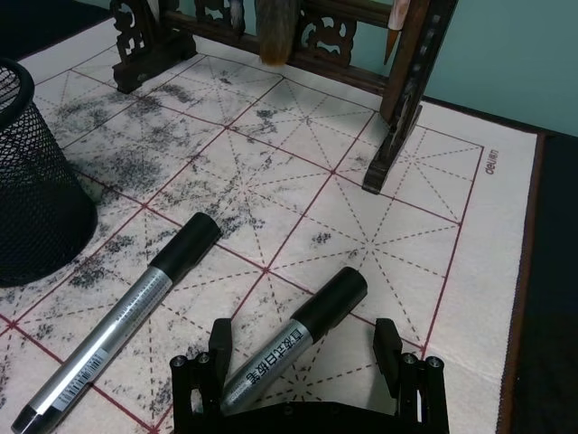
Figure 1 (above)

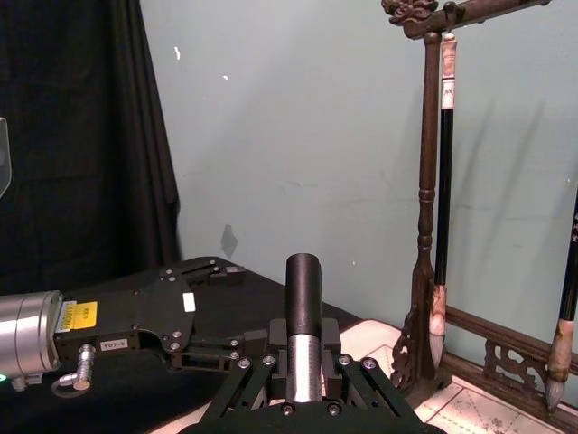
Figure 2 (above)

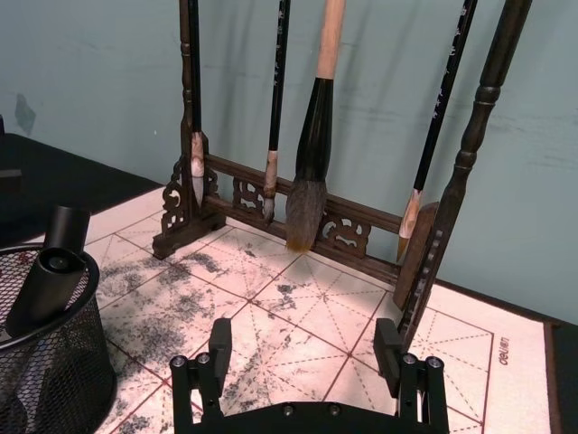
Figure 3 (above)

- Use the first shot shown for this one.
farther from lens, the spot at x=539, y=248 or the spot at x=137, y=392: the spot at x=539, y=248
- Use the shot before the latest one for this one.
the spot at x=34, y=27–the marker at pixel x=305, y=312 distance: 839 millimeters
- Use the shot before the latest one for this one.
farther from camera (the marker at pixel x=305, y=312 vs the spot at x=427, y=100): the spot at x=427, y=100
